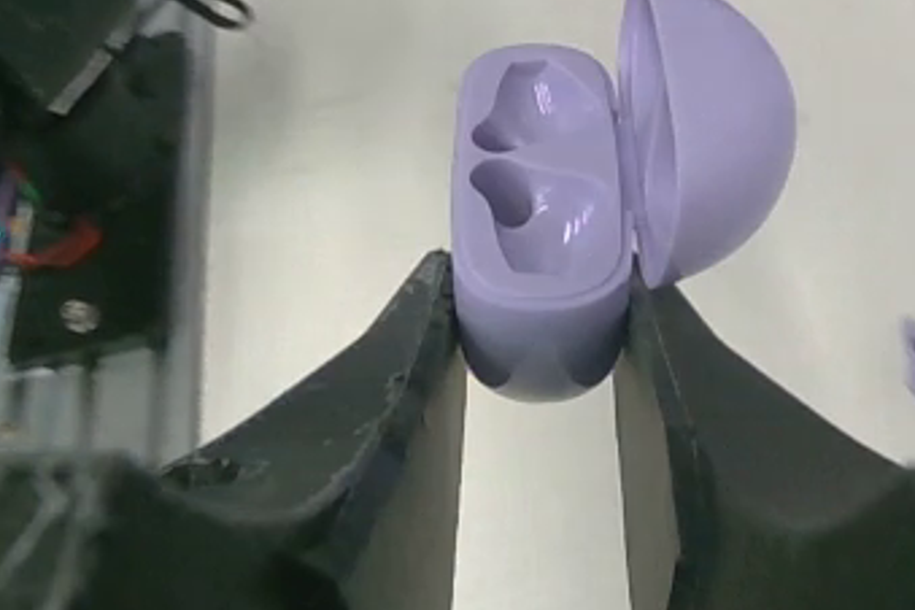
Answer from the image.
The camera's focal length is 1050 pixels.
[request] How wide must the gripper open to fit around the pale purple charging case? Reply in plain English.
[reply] The width of the pale purple charging case is 1.8 inches.
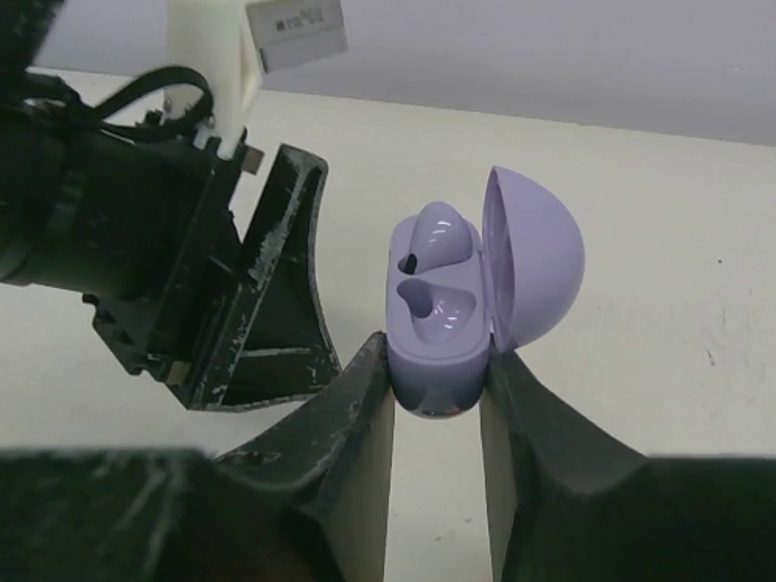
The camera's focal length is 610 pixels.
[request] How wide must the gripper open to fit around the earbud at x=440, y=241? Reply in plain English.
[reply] The width of the earbud at x=440, y=241 is 0.5 inches.
